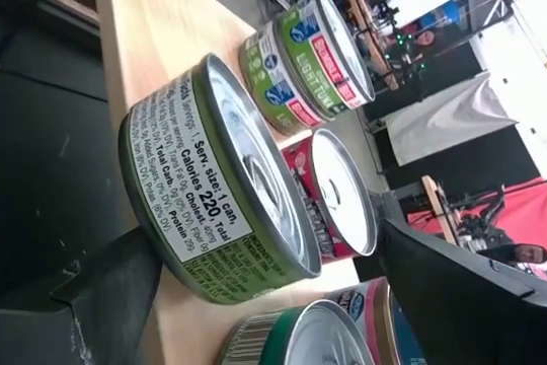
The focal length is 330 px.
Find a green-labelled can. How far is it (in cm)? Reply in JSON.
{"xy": [284, 102], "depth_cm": 22.1}
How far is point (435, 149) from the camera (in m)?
4.232
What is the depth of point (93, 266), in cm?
7.2
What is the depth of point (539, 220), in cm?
334.1
